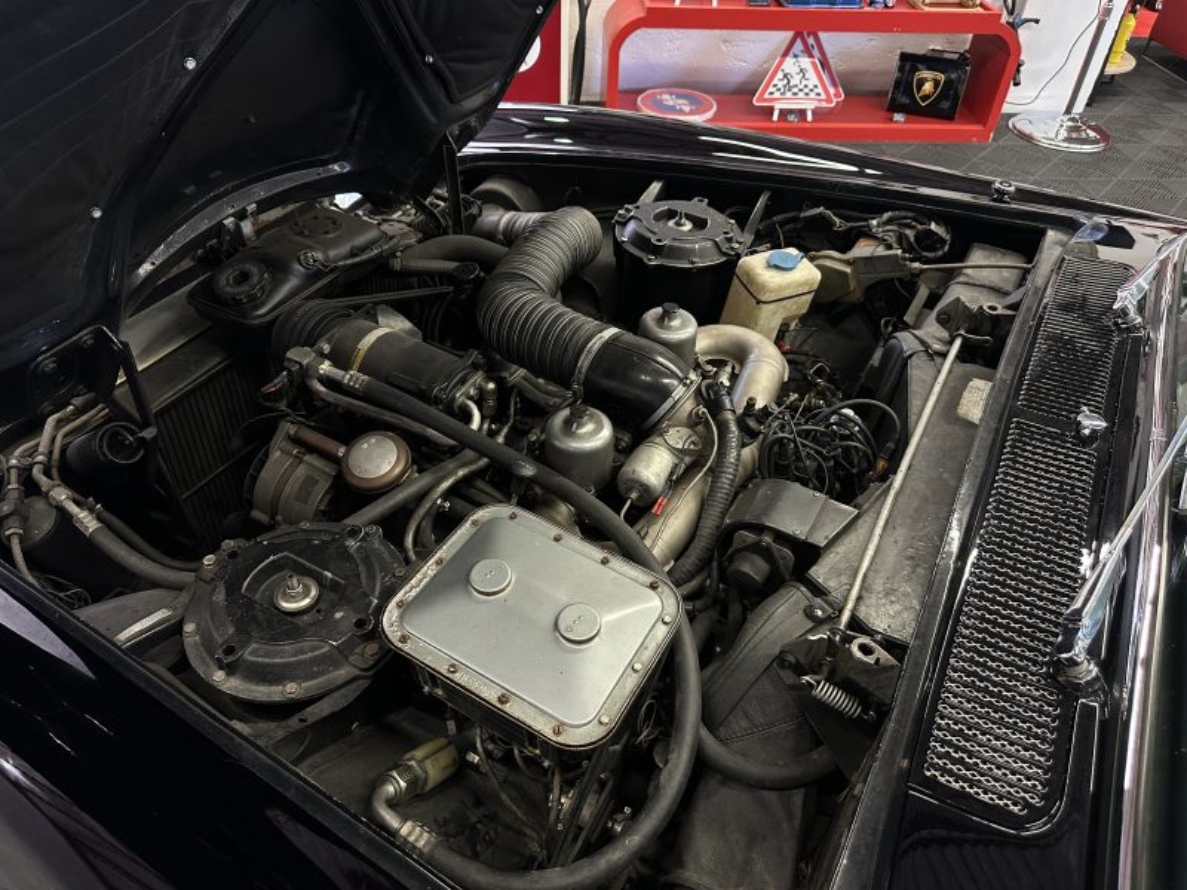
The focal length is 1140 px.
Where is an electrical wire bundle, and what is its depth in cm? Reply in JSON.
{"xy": [825, 447], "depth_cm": 132.3}
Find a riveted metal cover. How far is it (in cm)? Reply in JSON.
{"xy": [534, 628], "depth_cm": 96.6}
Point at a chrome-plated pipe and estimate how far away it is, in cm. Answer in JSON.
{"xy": [896, 485], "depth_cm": 118.3}
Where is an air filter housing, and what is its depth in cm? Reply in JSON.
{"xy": [675, 257], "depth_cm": 150.8}
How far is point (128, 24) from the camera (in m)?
0.973
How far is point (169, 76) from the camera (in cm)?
101.8
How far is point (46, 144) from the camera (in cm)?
97.5
